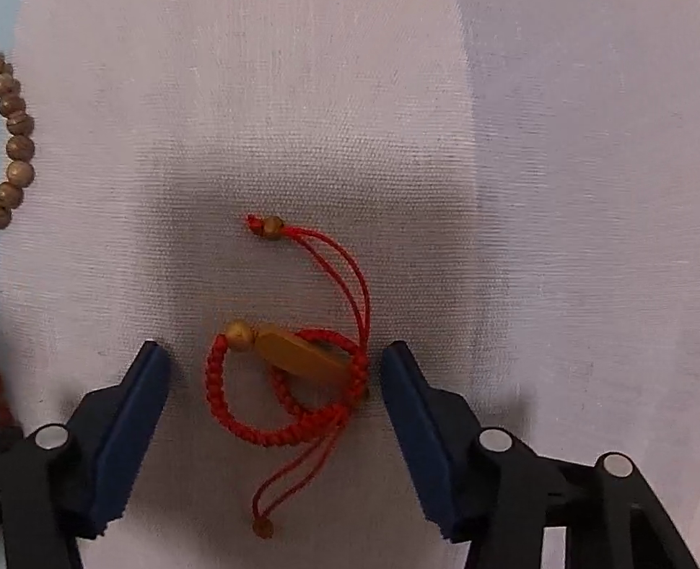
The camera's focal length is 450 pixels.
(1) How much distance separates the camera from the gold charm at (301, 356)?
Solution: 11.3 centimetres
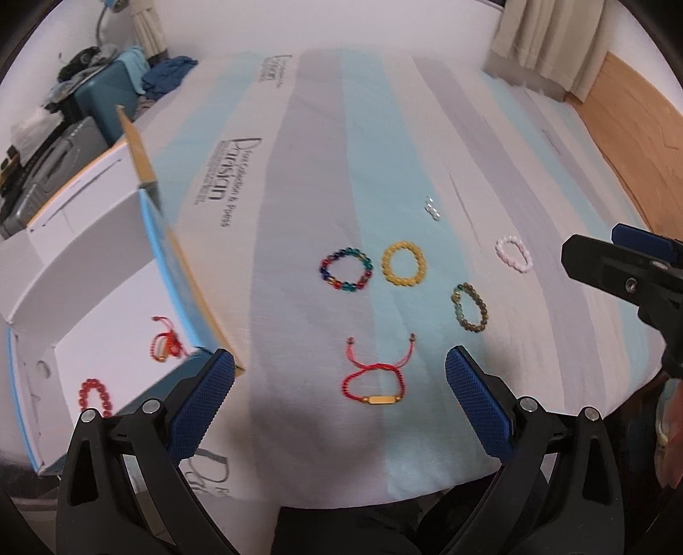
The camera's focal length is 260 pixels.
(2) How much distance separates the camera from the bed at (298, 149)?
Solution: 46.3 centimetres
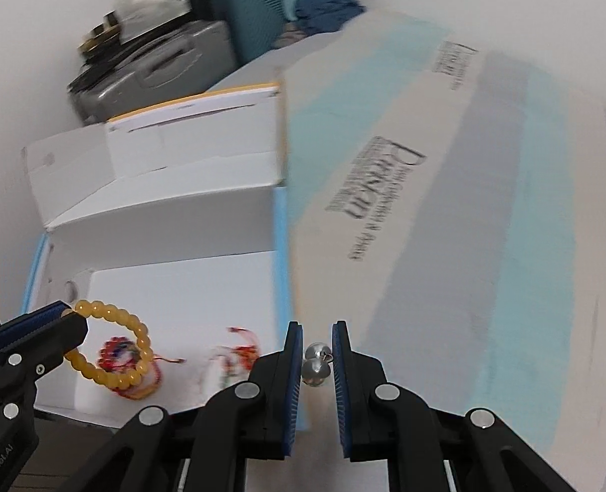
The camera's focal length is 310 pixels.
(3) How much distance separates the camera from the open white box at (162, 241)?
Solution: 36.9 centimetres
